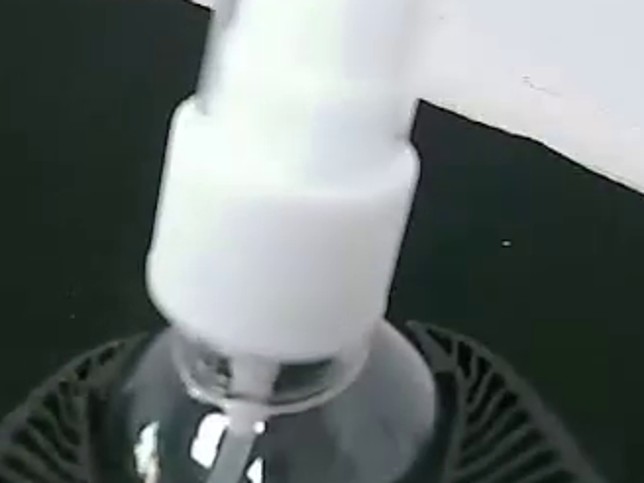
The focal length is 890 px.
Query: How far away from the viewer does the spot at (87, 195) sit in mm?
Result: That's 269 mm.
Query: Need to know if the spot at (46, 460) is further from the camera than the spot at (495, 120). Return a boolean.
Result: false
Query: Measure how much further back the spot at (560, 114) is relative to the spot at (405, 268). In mm, please.
Result: Looks like 55 mm.
Query: Quick sanity check: the spot at (564, 81) more than 400 mm out from the camera? Return a boolean.
Result: false
Query: The spot at (154, 91) is less than 400 mm from camera, true? Return a boolean.
Result: true
